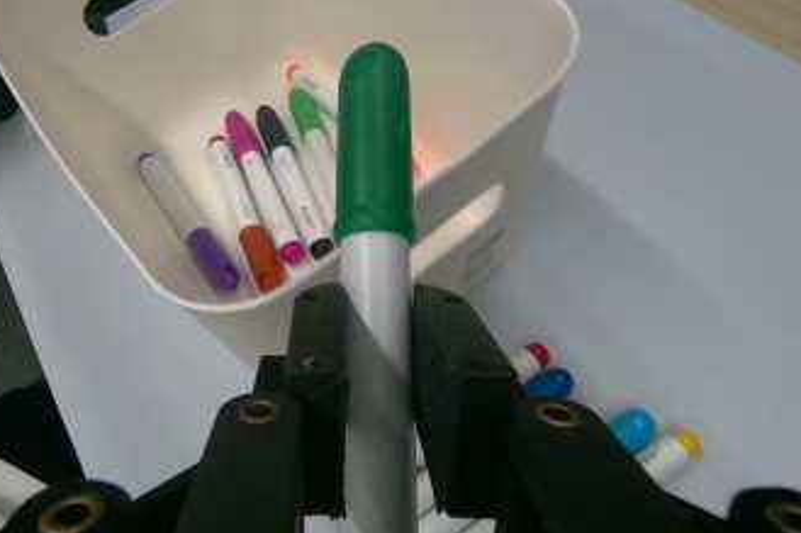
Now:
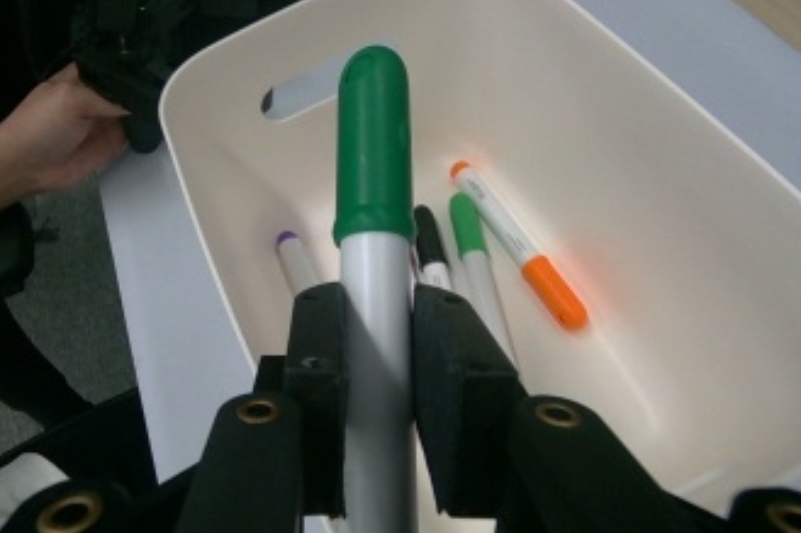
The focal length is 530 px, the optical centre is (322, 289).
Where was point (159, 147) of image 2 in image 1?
[15, 109]
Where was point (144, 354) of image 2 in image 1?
[26, 291]
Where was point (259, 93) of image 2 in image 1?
[79, 6]
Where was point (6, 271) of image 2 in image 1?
out of view
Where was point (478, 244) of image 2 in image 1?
[315, 125]
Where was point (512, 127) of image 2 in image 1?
[324, 17]
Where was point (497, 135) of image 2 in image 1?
[317, 30]
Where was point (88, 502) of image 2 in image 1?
on the gripper
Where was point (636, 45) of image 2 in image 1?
out of view
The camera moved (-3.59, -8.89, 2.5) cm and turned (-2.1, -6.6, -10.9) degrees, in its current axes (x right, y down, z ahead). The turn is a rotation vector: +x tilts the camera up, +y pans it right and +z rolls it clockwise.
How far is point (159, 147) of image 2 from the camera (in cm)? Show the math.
Match in image 1: (15, 109)
Lens distortion: small
Without the rotation = (15, 109) rotated by (2.1, 6.6, 10.9) degrees = (126, 50)
Shift in y = 50 - 147 = -97 px
Pixels from centre = 50 - 289 = -239 px
Depth = (focal length * move down - pixels from centre * move ahead) / shift = (530 * (-8.89) - (-239) * 2.5) / (-97) = (-4711.7 - (-597.5)) / (-97) = -4114.2 / (-97) = 42.4 cm
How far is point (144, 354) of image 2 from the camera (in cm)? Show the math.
Match in image 1: (26, 291)
Lens distortion: small
Without the rotation = (26, 291) rotated by (2.1, 6.6, 10.9) degrees = (107, 225)
Shift in y = 225 - 354 = -129 px
Pixels from centre = 225 - 289 = -64 px
Depth = (focal length * move down - pixels from centre * move ahead) / shift = (530 * (-8.89) - (-64) * 2.5) / (-129) = (-4711.7 - (-160)) / (-129) = -4551.7 / (-129) = 35.3 cm
